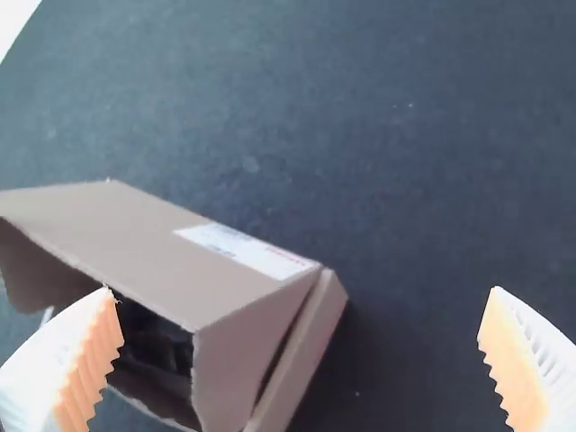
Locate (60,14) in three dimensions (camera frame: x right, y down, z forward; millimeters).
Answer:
(-338, -306, 574)

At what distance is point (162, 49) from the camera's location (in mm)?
489

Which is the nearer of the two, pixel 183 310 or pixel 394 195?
pixel 183 310

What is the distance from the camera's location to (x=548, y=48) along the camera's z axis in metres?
0.39

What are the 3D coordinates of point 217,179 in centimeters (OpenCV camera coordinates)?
(-6.6, -4.0, 41.7)

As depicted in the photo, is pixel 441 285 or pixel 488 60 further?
pixel 488 60

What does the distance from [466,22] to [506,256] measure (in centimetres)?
23.7

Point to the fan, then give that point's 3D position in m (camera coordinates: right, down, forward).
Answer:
(157,347), at (-0.106, 0.094, 0.363)

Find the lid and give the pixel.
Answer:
(152, 260)

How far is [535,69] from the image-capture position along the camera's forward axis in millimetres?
390

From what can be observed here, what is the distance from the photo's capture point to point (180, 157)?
1.424 feet

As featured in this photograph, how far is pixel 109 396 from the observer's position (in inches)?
14.58

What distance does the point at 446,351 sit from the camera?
0.33 metres

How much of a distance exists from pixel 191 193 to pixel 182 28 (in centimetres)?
20.7

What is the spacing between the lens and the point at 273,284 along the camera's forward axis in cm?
24.4

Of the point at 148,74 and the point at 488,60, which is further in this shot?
the point at 148,74

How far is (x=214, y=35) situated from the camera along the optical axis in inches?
18.85

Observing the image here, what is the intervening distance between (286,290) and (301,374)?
8.8 centimetres

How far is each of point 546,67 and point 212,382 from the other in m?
0.40
